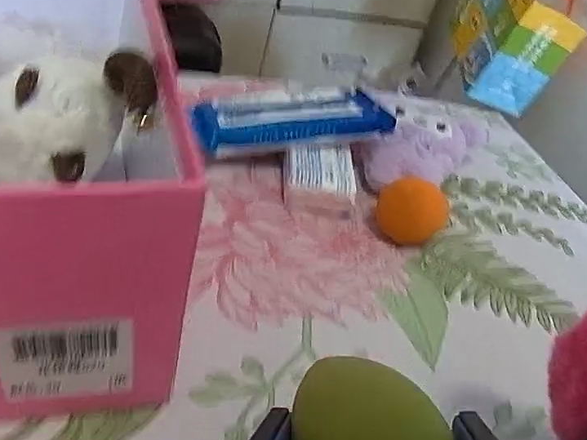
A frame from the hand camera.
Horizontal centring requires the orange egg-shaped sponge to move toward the left.
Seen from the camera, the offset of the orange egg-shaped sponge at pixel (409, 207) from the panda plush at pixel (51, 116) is 0.17 metres to the right, 0.03 metres down and 0.10 metres forward.
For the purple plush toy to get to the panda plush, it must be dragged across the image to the left.
